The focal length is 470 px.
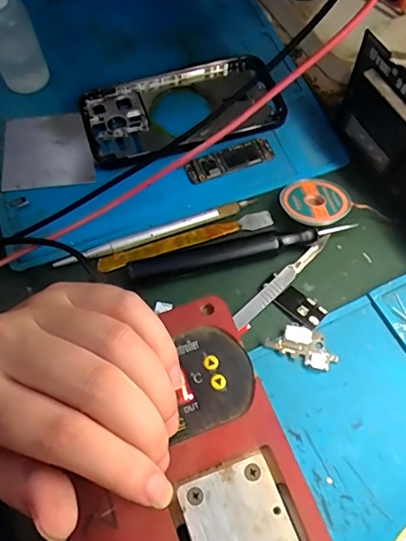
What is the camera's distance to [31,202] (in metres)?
0.332

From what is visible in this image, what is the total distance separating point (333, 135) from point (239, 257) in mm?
120

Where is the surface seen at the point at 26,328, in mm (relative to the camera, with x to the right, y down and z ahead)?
(-69, 23, 185)

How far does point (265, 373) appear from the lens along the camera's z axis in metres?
0.276

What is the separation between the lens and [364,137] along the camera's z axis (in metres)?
0.308

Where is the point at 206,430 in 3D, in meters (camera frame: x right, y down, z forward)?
(0.002, 0.071, 0.211)

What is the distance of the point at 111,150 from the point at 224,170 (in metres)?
0.083

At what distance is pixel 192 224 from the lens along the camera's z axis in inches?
12.52

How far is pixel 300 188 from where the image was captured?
0.326 metres

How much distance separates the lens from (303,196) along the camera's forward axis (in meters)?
0.322

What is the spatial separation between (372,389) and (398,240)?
102mm

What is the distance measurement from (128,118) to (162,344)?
0.695 feet

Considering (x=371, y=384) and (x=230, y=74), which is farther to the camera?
(x=230, y=74)

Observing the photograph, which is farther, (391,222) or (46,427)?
(391,222)

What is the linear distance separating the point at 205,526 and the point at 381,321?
0.165 meters

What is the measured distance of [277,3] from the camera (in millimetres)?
394

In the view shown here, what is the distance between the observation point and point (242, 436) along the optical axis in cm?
21.0

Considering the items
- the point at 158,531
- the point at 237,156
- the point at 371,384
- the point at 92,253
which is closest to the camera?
the point at 158,531

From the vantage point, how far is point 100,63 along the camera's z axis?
365 mm

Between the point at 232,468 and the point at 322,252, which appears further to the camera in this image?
the point at 322,252

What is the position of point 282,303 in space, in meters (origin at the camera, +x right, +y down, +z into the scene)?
(0.050, 0.020, 0.298)

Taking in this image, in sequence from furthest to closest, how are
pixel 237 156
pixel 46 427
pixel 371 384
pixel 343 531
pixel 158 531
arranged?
pixel 237 156 → pixel 371 384 → pixel 343 531 → pixel 158 531 → pixel 46 427

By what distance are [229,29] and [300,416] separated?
313mm
